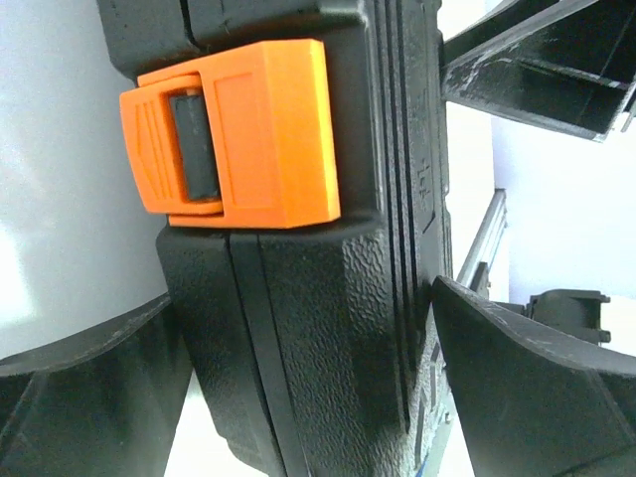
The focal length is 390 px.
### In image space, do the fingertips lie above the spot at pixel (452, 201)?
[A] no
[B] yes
[A] no

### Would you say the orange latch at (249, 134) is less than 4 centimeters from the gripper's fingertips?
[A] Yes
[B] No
[B] No

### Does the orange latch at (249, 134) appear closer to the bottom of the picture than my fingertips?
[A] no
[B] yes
[A] no

